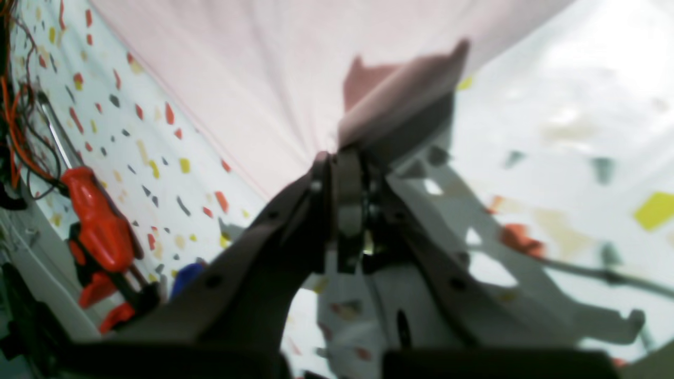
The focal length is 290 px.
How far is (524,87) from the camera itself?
0.104 metres

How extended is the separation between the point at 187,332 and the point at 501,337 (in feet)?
0.187

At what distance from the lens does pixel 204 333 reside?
51 millimetres

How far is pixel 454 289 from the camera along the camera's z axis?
63mm

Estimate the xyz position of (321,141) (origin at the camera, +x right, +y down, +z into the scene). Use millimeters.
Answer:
(-12, -28, 161)

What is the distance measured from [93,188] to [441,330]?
39.0 centimetres

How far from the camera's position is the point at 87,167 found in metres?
0.319

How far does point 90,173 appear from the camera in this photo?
0.317 metres

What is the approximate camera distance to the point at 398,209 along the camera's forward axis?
0.286 ft

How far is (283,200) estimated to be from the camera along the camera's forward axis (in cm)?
9.4

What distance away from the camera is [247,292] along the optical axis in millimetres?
65

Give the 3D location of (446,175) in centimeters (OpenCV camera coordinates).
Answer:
(4.5, -0.8, 12.4)

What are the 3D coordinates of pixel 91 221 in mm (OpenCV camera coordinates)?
(-266, 31, 299)

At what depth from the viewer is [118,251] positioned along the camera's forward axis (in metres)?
0.295

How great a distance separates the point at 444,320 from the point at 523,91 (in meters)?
0.091
